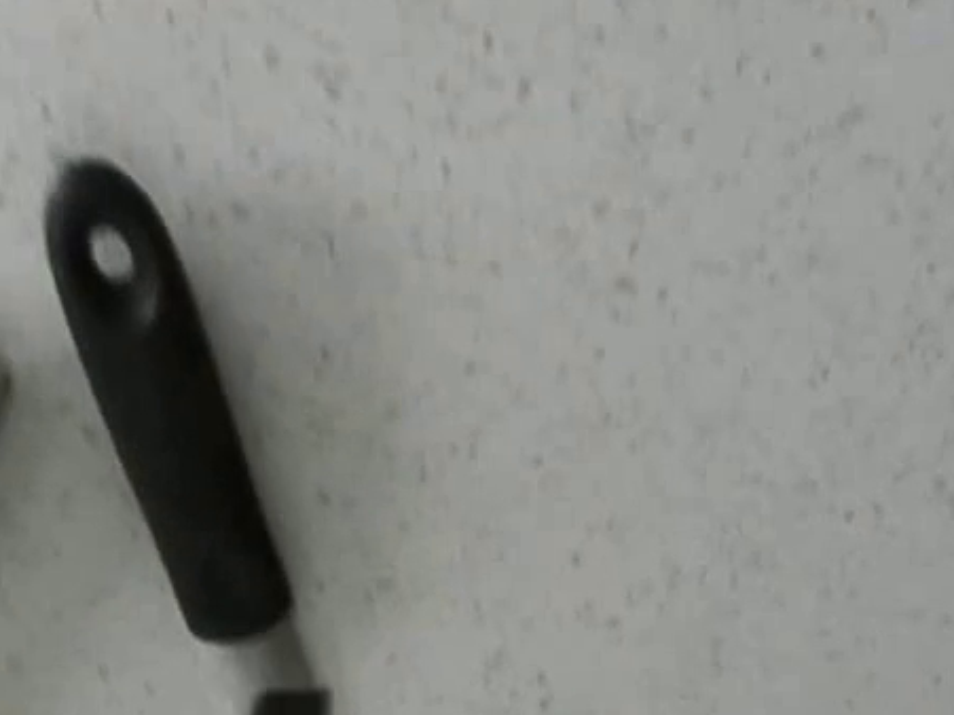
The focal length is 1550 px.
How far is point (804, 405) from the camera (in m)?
0.400
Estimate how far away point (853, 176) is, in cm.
37.1
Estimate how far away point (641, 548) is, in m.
0.411
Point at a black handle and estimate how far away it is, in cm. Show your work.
Location: (121, 278)
Opposite edges: (81, 161), (241, 642)
Apparent size = √((241 − 81)² + (642 − 161)²) = 507 px
Real size ≈ 12.1 cm
Depth = focal length × real size ÷ apparent size = 1550 × 12.1 ÷ 507 = 37.0 cm
